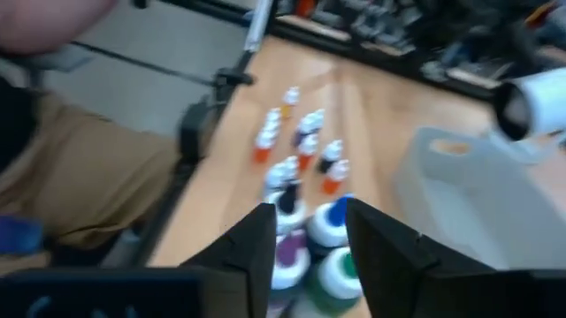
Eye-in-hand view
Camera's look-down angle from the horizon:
42 deg
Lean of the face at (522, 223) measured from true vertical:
4 deg
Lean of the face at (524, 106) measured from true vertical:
35 deg
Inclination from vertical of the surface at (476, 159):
7 deg
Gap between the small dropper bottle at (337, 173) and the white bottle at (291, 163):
37 millimeters
